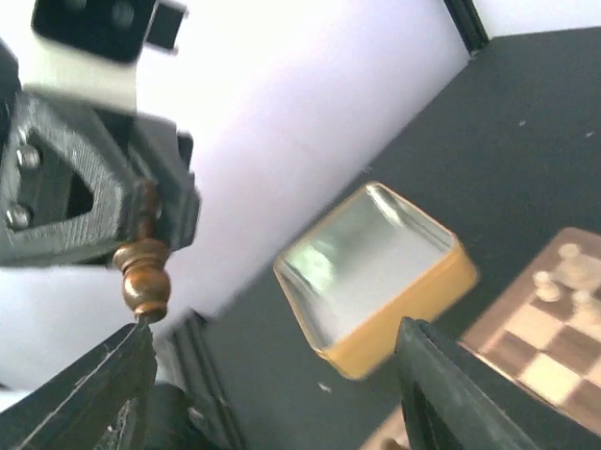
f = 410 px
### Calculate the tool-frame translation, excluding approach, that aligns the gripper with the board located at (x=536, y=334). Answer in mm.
It's 210 millimeters to the right and 163 millimeters down in the gripper's frame.

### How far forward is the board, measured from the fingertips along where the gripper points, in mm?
Approximately 173 millimeters.

